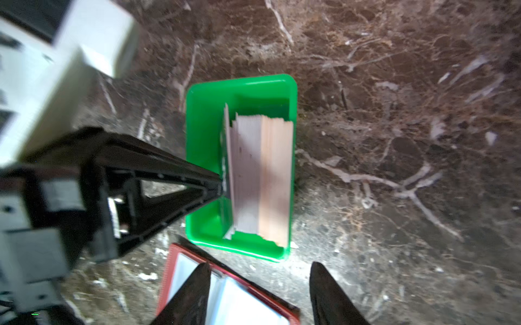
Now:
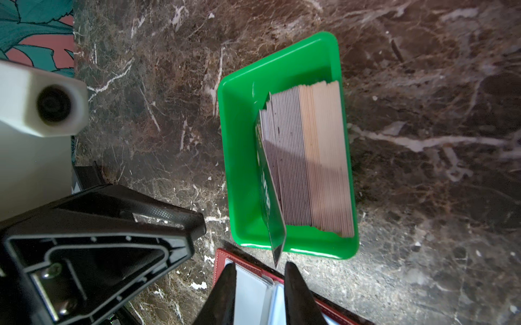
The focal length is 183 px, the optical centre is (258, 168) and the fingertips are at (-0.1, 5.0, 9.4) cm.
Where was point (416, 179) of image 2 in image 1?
[342, 203]
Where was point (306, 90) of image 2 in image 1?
[267, 121]
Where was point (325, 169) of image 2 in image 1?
[273, 191]
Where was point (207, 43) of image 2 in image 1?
[180, 35]
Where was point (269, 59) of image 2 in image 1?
[240, 82]
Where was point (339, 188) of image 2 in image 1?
[283, 208]
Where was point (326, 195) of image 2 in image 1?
[271, 211]
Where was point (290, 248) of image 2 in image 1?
[238, 249]
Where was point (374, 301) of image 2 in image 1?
[301, 292]
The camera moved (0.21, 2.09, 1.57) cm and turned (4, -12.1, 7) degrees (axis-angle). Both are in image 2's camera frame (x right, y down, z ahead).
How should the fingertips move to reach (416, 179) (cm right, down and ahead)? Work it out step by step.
In image 1: (342, 203)
Lens distortion: small
Corrected for the turn = (342, 203) rotated by (-4, 12.1, -7) degrees = (402, 207)
Parallax in y = 207 - 179 = 28 px
Pixels from centre = 207 - 168 = 39 px
Depth = (focal length × move down - pixels from centre × move ahead) / parallax = (183 × 2.09 - 39 × 1.57) / 28 = (382.47 - 61.23) / 28 = 321.24 / 28 = 11.5 cm
Right of the camera = (x - centre x) × depth / focal length = (416 - 258) × 11.5 / 183 = 9.9 cm
Down from the camera = (y - centre y) × depth / focal length = (179 - 168) × 11.5 / 183 = 0.7 cm
From the fingertips = (right, down, depth) - fingertips = (9.9, 0.7, 11.5) - (-0.1, 5.0, 9.4) = (10.0, -4.3, 2.1) cm
Between the fingers? no
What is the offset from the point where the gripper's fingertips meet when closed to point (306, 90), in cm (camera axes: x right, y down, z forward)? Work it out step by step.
In image 1: (267, 121)
Lens distortion: small
Corrected for the turn = (267, 121) rotated by (-4, 12.1, -7) degrees = (301, 130)
Parallax in y = 130 - 90 = 40 px
Pixels from centre = 130 - 168 = -38 px
Depth = (focal length × move down - pixels from centre × move ahead) / parallax = (183 × 2.09 - (-38) × 1.57) / 40 = (382.47 - (-59.66)) / 40 = 442.13 / 40 = 11.1 cm
Right of the camera ≈ 2.9 cm
Down from the camera ≈ -4.5 cm
From the fingertips = (right, down, depth) - fingertips = (2.9, -4.5, 11.1) - (-0.1, 5.0, 9.4) = (3.0, -9.5, 1.7) cm
Between the fingers? no
